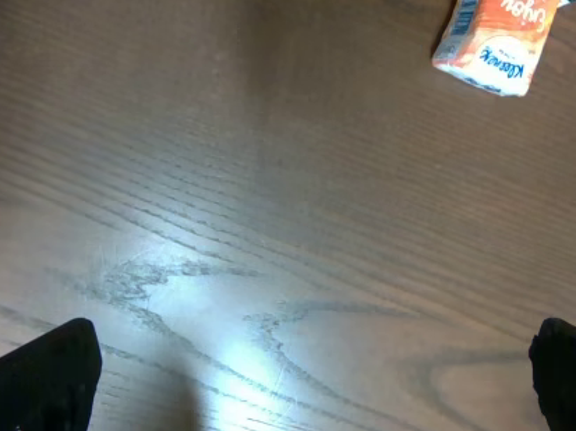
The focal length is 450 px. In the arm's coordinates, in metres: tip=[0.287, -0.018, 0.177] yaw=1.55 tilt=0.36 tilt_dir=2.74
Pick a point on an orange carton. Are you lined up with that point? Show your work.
Orange carton: at (490, 50)
Spot straight below the gripper: (265, 204)
Error right in the image ≈ 0.122 m
Error up in the image ≈ 0.091 m
Image right, in the arm's axes = (cos(yaw), sin(yaw)) = (cos(1.55), sin(1.55)) = (0.021, 1.000)
Image up, in the arm's axes = (-sin(yaw), cos(yaw)) = (-1.000, 0.021)
Move = error right × image right + error up × image up = 0.122 × (0.021, 1.000) + 0.091 × (-1.000, 0.021) = (-0.088, 0.124) m
Target = tip + move = (0.287, -0.018) + (-0.088, 0.124) = (0.199, 0.106) m
Length of the move = √((-0.088)² + 0.124²) = 0.152 m
Lined up (within 0.02 m)? 0.152 ≥ 0.02, so no
